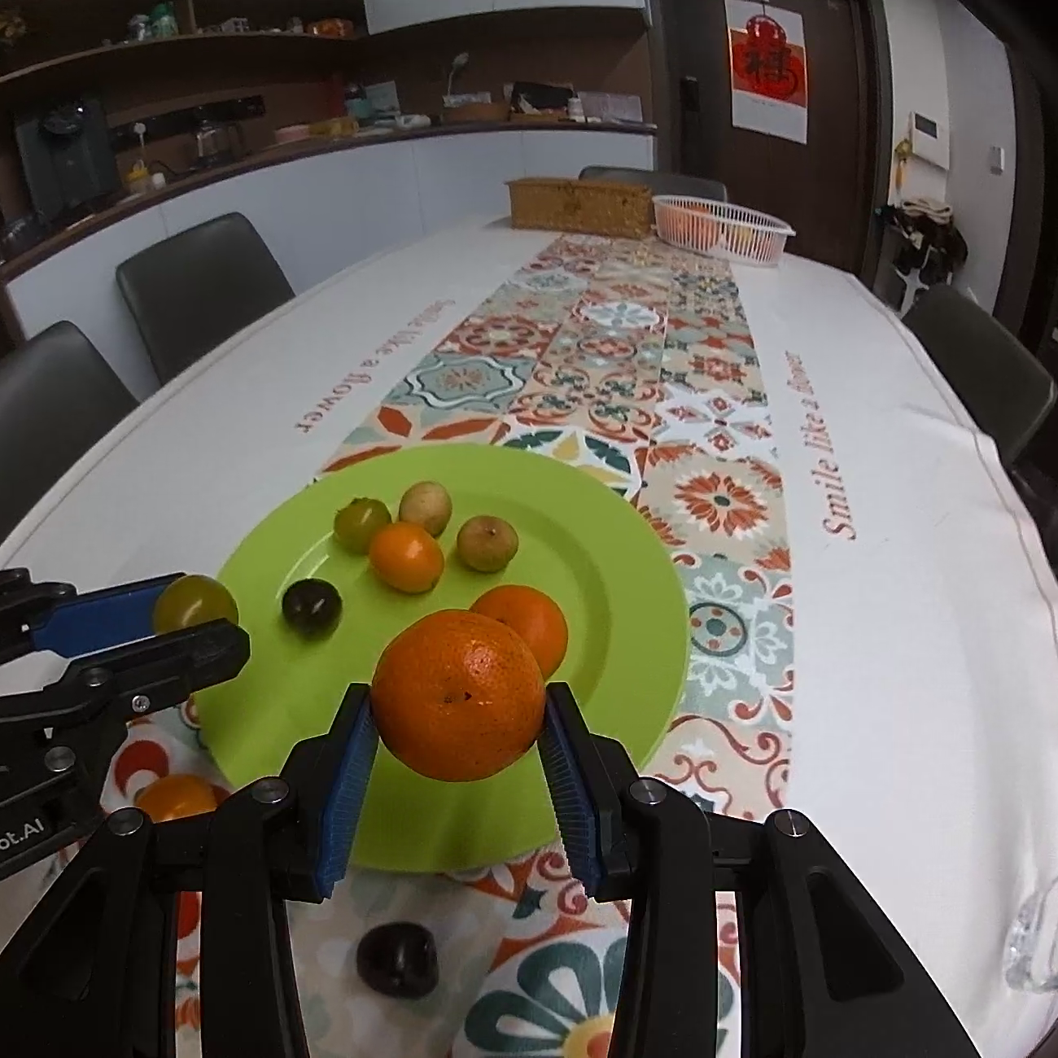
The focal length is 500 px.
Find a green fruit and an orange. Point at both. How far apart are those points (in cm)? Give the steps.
Green fruit: pixel (357, 523), depth ≈ 24.0 cm
Orange: pixel (456, 696), depth ≈ 10.3 cm
Offset across the image ≈ 6.7 cm
Depth offset = 24.0 - 10.3 = 13.7 cm
Distance = √(offset across the image² + depth offset²) = √(6.7² + 13.7²) = 15.3 cm
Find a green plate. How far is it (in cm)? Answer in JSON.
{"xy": [588, 548], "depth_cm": 22.8}
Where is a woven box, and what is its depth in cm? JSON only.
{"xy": [596, 207], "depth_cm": 68.9}
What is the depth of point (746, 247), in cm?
61.4
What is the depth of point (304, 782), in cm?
8.3
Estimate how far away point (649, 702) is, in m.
0.169
